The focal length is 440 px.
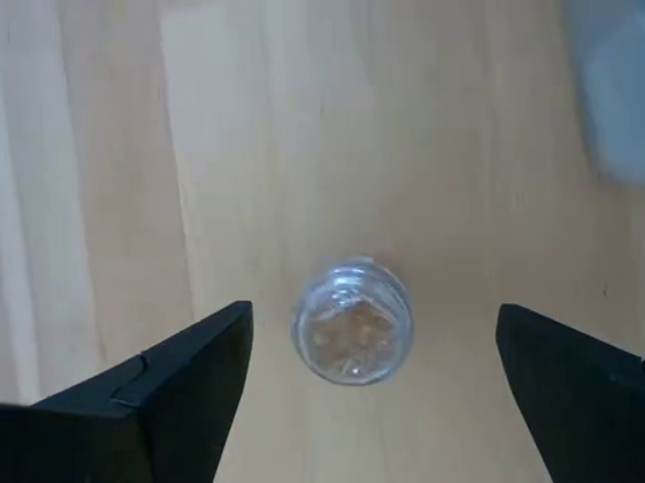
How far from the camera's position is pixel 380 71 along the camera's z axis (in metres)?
0.184

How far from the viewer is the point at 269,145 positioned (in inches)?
7.51

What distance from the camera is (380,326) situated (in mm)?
131

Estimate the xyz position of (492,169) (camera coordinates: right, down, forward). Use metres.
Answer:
(0.071, -0.030, 0.179)

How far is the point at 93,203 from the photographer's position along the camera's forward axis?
202mm

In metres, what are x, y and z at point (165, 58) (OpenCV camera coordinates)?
(-0.070, -0.082, 0.196)

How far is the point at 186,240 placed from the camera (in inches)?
7.74

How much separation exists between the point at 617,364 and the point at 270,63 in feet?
0.558

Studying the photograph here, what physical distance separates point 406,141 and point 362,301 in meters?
0.083

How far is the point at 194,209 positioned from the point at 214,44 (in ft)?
0.241

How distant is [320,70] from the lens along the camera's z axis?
187mm

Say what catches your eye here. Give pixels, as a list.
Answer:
- small clear jar (351, 319)

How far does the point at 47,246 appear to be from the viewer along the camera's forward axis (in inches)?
8.09

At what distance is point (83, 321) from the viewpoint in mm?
204

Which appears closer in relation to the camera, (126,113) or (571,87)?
(571,87)

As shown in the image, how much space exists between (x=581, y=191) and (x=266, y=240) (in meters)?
0.133

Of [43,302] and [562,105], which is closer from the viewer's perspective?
[562,105]
